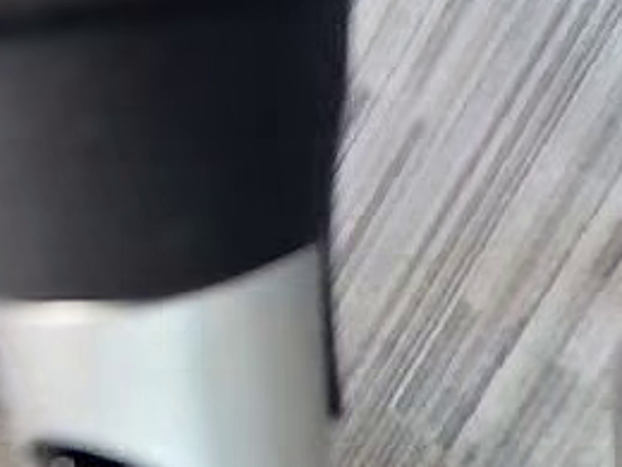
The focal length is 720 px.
Can you tell me whether pixel (424, 10) or pixel (80, 456) is closer to the camera? Pixel (80, 456).
Depth estimate for pixel (539, 195), please. Answer in cm. Round it. 58 centimeters.
From where this photo was taken, how far away is pixel (321, 27) (cm)? Round it. 6 centimeters.
